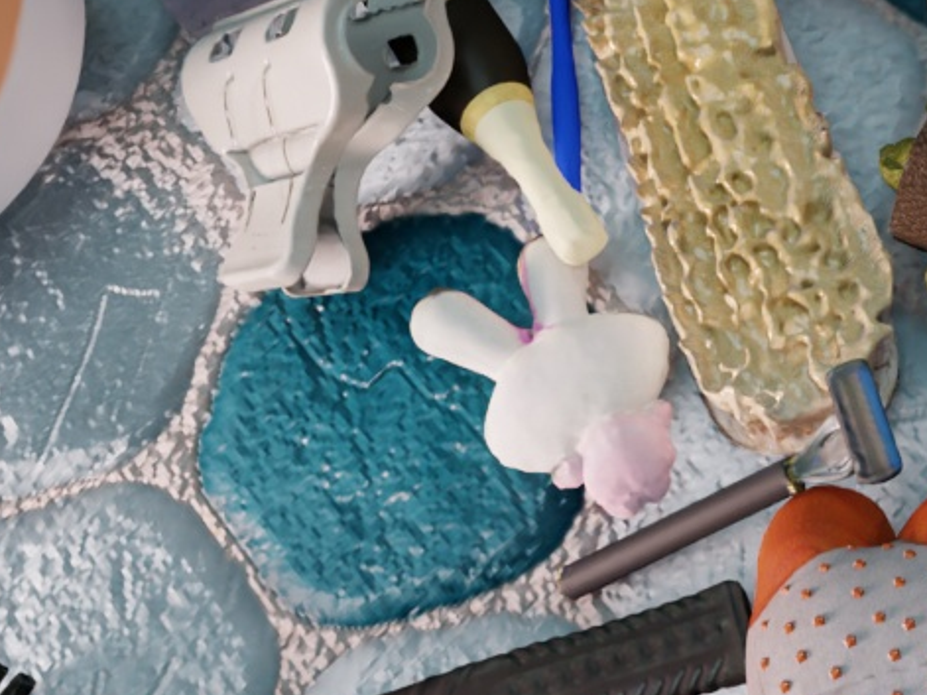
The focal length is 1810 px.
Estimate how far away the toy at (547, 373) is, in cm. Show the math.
Edge pixels: (459, 290), (617, 518)
Physical span: about 10.3 cm
Apparent span = sqrt((617 - 459)^2 + (518 - 290)^2) = 277 px
Depth = focal length * physical span / apparent span = 1810 * 10.3 / 277 = 67.3 cm
